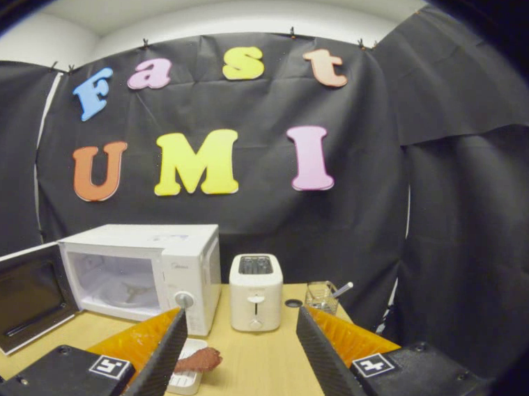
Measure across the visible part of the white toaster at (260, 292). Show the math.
Actual size ≈ 12.1 cm
Endpoints: (229, 292), (282, 292)
Size in the image = 282 − 229 = 53 px
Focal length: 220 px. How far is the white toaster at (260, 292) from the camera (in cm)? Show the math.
Depth = focal length × actual size / size in the image = 220 × 12.1 / 53 = 50.2 cm
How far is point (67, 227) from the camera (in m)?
0.856
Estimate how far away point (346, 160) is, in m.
0.798
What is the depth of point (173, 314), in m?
0.133
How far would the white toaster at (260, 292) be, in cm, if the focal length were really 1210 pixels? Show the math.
Depth = focal length × actual size / size in the image = 1210 × 12.1 / 53 = 276.2 cm
